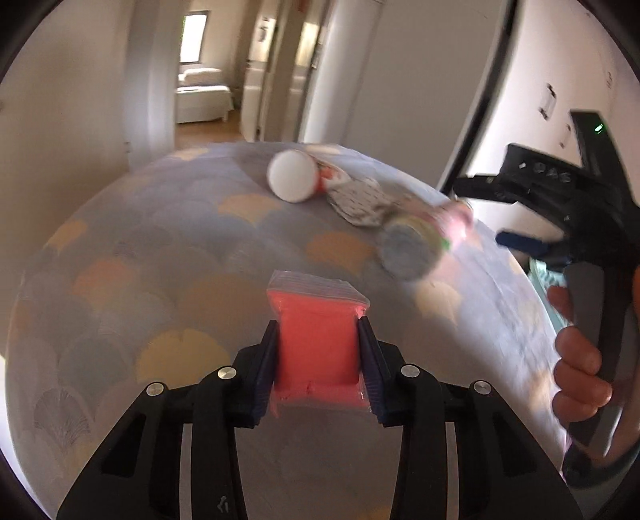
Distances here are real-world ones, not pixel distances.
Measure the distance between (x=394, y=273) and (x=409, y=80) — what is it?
0.699 meters

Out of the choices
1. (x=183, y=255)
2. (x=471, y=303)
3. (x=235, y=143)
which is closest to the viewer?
(x=183, y=255)

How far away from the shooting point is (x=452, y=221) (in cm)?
18.6

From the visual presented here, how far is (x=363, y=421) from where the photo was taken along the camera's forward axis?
0.358ft

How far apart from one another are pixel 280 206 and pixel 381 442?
199 mm

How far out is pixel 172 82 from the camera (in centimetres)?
121.8

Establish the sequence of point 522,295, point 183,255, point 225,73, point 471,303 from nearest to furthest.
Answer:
point 183,255 → point 471,303 → point 522,295 → point 225,73

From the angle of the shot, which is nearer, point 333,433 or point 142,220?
point 333,433

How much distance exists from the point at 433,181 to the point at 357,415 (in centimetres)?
61.2

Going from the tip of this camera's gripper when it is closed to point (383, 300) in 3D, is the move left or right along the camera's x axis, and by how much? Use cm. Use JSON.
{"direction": "right", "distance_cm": 4.5}

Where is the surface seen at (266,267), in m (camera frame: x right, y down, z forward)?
(-0.037, 0.002, 0.167)

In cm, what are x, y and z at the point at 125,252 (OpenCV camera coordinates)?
(-14.7, -0.9, 14.4)

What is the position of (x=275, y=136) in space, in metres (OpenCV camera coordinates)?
(-0.382, -1.092, 1.873)

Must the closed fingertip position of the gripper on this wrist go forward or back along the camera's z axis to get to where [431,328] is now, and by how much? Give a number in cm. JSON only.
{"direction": "forward", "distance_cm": 3.1}

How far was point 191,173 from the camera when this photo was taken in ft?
0.747

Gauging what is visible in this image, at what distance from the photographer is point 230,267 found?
160 millimetres

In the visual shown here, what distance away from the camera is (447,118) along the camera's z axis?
0.475m

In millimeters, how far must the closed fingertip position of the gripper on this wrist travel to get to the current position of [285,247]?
76

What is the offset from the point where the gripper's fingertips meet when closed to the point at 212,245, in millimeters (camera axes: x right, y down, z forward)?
(-79, -49, 39)

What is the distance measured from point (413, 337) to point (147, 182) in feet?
0.943

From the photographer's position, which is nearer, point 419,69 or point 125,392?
point 125,392

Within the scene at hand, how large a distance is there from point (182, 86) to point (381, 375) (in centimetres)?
434.7

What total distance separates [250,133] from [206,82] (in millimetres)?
1932

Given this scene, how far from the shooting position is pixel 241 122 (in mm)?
2491

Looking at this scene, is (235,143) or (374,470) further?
(235,143)

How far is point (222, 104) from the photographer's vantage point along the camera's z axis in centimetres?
262.6

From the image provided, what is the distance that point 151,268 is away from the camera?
0.142m
